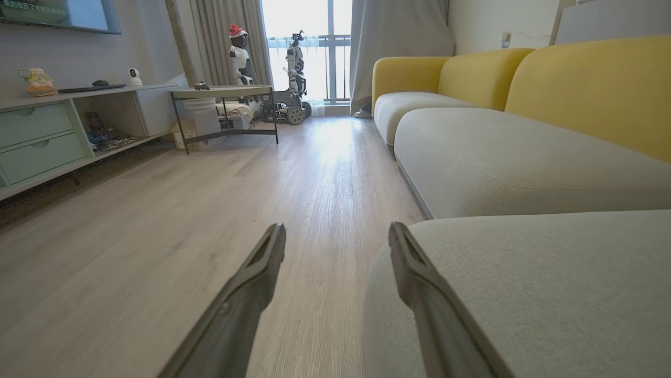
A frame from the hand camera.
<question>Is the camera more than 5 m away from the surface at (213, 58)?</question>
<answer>no</answer>
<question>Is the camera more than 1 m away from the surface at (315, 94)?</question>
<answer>yes</answer>
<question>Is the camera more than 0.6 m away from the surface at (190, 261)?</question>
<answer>yes</answer>
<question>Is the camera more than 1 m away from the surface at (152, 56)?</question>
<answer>yes</answer>
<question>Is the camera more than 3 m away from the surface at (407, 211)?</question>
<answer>no</answer>
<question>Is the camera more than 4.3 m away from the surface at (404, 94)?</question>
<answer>no</answer>
